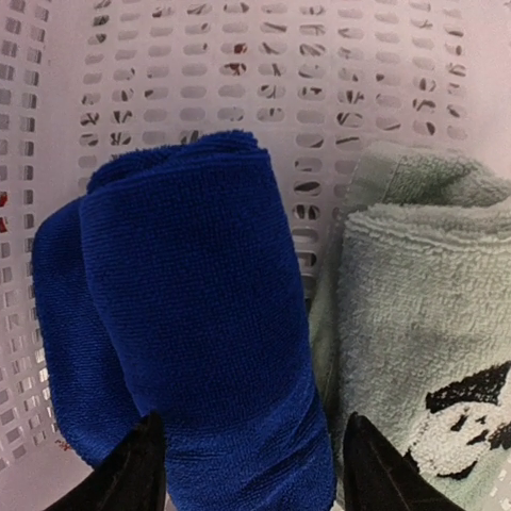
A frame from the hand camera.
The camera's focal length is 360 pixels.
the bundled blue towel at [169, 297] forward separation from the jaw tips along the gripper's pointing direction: 1.3 centimetres
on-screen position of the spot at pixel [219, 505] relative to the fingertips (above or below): below
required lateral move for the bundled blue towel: left
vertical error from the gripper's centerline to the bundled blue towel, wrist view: 3.8 centimetres up
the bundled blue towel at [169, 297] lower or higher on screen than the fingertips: higher
